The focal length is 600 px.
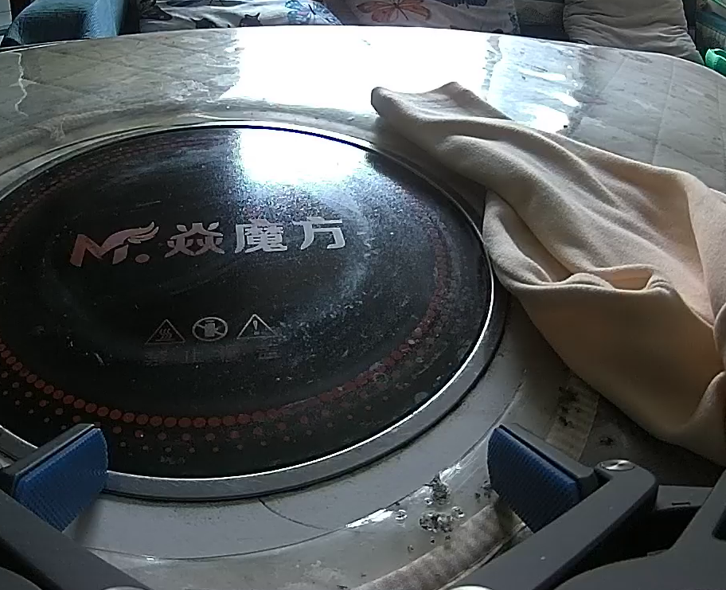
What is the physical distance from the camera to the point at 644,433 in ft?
0.522

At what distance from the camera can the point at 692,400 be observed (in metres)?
0.149

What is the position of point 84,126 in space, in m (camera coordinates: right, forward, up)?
(-0.157, 0.301, 0.097)

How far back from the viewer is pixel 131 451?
0.472 feet

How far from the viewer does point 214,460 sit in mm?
144

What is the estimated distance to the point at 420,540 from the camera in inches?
5.13

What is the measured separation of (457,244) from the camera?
0.230 m

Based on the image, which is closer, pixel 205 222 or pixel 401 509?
pixel 401 509

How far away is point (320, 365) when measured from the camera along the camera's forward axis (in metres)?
0.175

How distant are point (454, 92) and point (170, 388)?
237 mm

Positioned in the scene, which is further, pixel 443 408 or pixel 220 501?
pixel 443 408

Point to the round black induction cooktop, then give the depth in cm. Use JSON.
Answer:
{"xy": [208, 279], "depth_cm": 20.2}

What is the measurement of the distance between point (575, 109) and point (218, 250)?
32.6 centimetres

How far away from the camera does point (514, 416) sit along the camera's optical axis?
0.531ft

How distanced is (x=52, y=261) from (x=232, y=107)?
0.599 ft

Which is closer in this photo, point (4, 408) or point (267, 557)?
point (267, 557)

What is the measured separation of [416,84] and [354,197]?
0.204 metres

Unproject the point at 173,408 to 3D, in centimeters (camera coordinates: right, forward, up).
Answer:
(-5.3, 15.7, -3.2)
